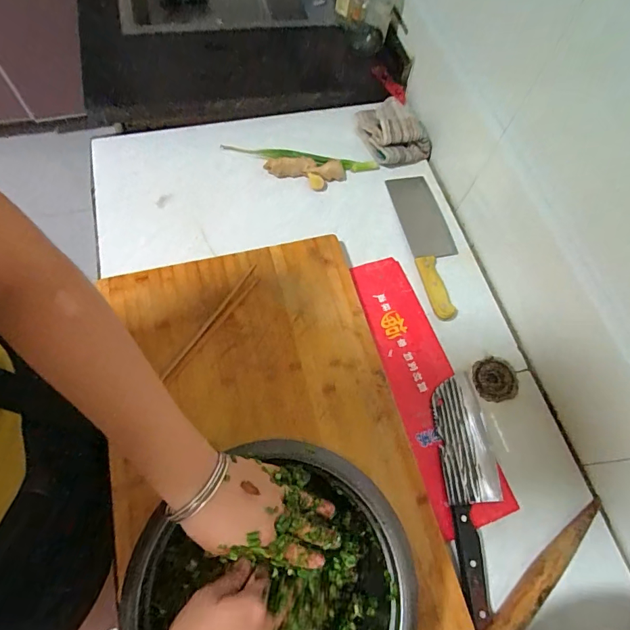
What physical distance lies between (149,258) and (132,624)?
48.6 centimetres

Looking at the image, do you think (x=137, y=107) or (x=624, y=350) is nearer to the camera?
(x=624, y=350)

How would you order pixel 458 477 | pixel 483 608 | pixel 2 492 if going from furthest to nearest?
pixel 458 477 > pixel 483 608 > pixel 2 492

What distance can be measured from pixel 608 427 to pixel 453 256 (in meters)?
0.332

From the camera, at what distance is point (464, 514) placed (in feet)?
1.689

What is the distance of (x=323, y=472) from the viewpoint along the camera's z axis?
41.1 cm

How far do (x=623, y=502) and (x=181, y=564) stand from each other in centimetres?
55.3

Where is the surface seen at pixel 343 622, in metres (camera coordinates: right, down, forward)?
(0.029, 0.318, 0.428)

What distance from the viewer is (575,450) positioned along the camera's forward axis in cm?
57.7

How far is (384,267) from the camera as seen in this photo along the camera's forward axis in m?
0.682

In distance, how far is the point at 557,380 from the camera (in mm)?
611

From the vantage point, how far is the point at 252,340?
0.592 m

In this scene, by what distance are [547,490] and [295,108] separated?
792mm

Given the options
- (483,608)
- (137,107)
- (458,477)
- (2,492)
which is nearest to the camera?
(2,492)

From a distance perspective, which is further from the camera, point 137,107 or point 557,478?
point 137,107

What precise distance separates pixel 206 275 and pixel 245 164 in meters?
0.252

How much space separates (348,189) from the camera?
0.752 meters

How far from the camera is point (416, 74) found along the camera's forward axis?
79.8 centimetres

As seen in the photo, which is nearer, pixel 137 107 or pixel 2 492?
pixel 2 492

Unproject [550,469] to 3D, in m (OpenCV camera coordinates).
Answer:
(0.318, 0.208, 0.555)

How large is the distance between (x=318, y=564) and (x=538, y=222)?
0.539m

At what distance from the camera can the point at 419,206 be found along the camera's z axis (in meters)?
0.745

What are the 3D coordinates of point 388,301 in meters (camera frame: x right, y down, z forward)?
(0.117, -0.022, 0.656)
